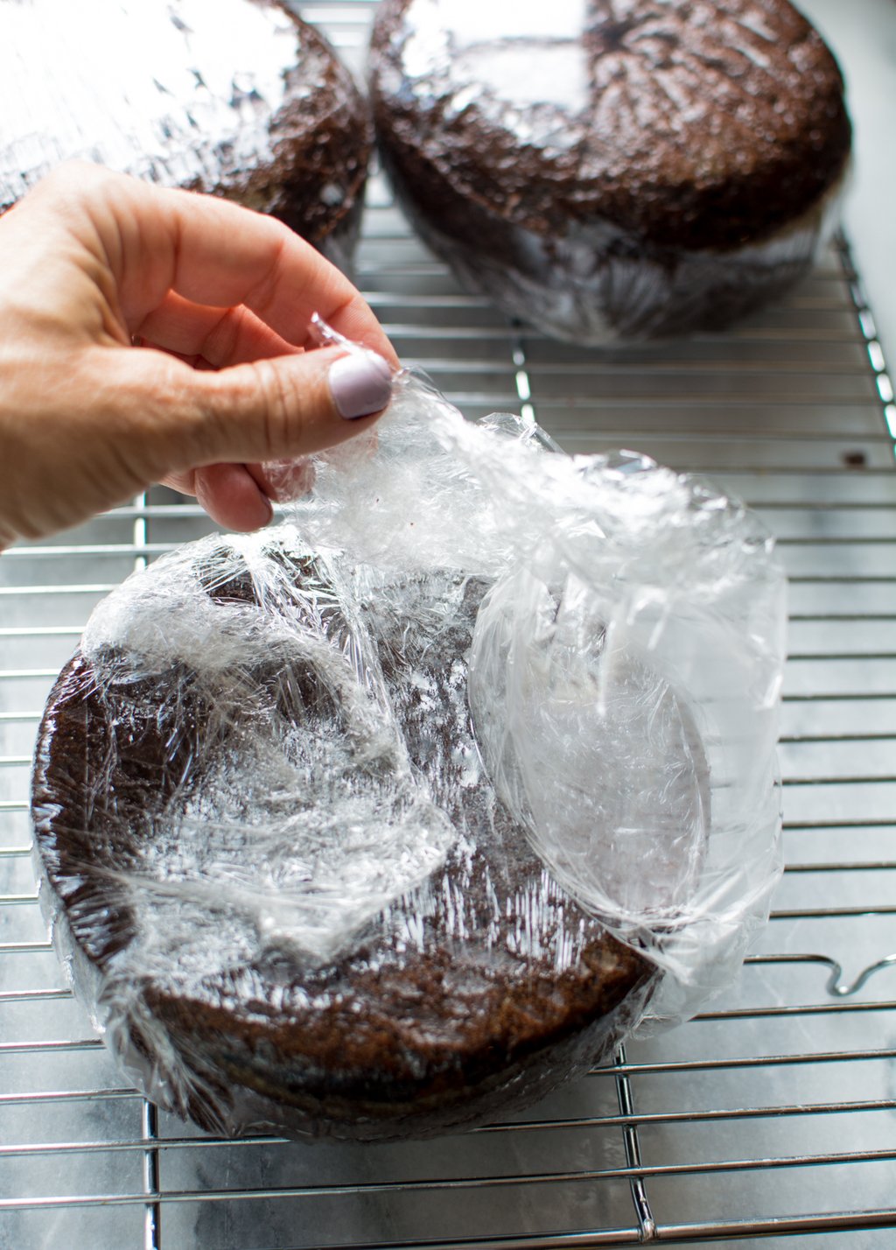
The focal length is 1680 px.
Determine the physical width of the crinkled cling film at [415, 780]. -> About 19.0 cm, judging by the image.
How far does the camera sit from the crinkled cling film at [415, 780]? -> It's roughly 39.8 cm from the lens.
